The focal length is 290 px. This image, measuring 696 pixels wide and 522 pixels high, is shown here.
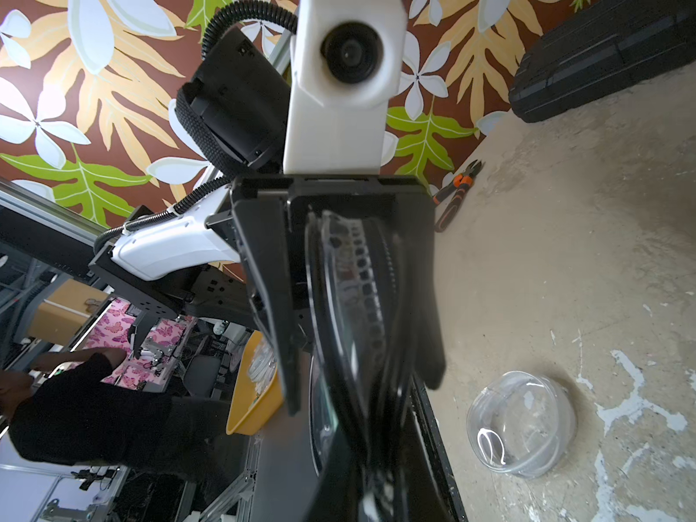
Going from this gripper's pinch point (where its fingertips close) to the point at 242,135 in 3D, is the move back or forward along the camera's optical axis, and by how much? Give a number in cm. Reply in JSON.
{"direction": "forward", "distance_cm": 10.5}

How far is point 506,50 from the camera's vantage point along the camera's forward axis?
57.9 cm

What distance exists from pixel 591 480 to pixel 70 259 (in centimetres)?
100.7

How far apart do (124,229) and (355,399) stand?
14.57 inches

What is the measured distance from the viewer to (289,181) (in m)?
0.151

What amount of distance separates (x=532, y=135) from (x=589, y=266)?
0.280m

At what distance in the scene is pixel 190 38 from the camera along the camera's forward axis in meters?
0.526

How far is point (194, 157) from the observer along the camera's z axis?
0.625 meters

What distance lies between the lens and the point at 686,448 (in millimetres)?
208

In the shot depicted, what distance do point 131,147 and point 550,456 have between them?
2.628 feet

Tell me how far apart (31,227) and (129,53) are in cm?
43.0

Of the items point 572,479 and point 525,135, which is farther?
point 525,135

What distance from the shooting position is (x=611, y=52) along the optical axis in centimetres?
35.4

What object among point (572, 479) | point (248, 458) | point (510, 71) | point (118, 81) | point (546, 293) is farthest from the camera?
point (248, 458)

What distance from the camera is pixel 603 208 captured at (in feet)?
1.112

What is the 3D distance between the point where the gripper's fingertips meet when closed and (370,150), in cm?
11.3

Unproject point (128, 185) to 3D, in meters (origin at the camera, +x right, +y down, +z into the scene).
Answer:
(-0.451, -0.145, 0.641)

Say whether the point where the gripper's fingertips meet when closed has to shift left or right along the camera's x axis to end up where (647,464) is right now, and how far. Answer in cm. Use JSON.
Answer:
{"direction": "right", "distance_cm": 23.7}

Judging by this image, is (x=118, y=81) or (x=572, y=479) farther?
(x=118, y=81)

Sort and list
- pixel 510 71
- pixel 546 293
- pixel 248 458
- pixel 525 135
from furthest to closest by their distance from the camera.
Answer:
pixel 248 458 → pixel 510 71 → pixel 525 135 → pixel 546 293

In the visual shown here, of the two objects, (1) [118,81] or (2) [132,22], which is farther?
(1) [118,81]

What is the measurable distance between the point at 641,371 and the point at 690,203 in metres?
0.169

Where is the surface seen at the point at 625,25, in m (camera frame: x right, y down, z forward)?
(0.359, -0.284, 0.350)

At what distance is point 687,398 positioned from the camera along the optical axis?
0.218 m

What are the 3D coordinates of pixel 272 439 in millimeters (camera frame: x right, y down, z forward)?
(-189, 424, 764)

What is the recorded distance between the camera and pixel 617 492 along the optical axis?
0.752ft

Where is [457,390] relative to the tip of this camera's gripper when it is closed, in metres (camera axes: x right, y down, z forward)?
(0.146, 0.116, 0.301)
